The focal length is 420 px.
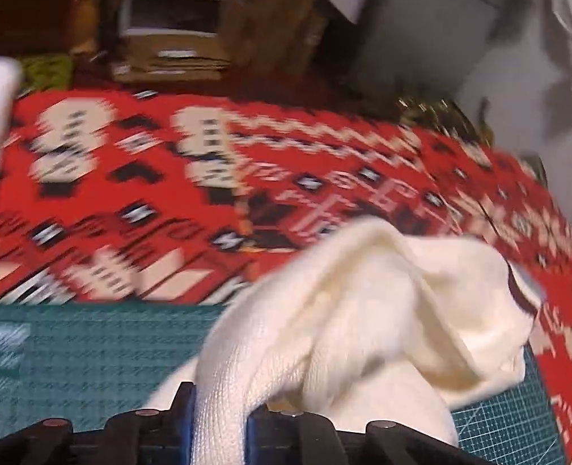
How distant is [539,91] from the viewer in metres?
1.404

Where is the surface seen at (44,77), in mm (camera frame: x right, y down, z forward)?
(-778, -556, 1202)

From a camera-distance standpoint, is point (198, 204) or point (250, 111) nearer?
point (198, 204)

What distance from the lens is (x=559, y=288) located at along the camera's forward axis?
422 millimetres

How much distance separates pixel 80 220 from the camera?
282 mm

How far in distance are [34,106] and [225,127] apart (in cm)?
19.5

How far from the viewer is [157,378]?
22.1cm

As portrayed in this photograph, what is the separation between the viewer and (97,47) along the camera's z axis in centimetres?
139.8

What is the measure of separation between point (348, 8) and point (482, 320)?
1528 mm

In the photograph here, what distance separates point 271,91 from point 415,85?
0.647m

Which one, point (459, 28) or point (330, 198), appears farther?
point (459, 28)

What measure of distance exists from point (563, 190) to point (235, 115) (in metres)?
1.434

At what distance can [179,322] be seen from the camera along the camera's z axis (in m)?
0.250

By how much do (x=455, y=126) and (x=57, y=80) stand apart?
4.909 feet

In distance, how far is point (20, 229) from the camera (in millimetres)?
260

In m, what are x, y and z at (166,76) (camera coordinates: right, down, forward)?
(-0.414, -0.581, 1.446)

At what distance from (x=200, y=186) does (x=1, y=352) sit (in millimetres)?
201

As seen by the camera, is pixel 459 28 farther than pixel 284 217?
Yes

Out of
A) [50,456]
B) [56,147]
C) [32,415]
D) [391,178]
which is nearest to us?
[50,456]

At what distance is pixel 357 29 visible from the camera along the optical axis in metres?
1.545

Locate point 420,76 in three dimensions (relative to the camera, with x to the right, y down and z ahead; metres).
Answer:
(0.594, -0.681, 1.698)

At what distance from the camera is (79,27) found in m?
1.347

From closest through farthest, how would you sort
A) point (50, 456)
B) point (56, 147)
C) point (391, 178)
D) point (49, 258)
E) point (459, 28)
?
1. point (50, 456)
2. point (49, 258)
3. point (56, 147)
4. point (391, 178)
5. point (459, 28)
